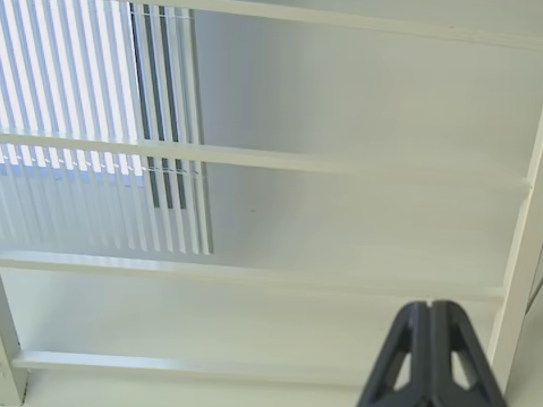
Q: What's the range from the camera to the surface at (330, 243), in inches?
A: 42.1 in.
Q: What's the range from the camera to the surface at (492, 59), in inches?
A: 36.0 in.
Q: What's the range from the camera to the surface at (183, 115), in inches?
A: 36.5 in.
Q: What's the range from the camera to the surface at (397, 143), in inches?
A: 40.1 in.
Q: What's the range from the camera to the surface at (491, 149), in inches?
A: 38.6 in.
